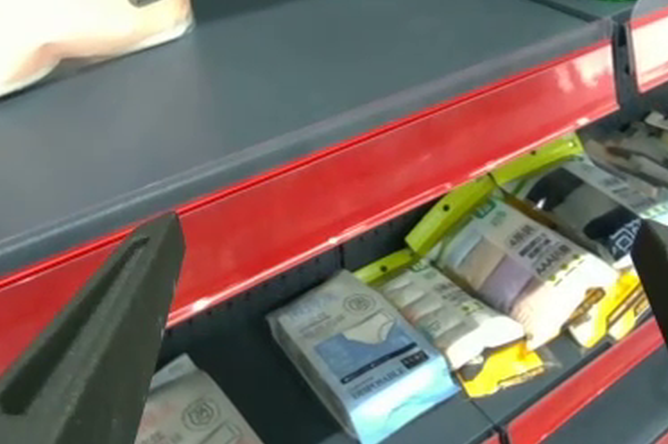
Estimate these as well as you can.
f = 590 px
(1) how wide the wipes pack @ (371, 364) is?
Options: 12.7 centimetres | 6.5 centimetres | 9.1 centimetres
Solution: 12.7 centimetres
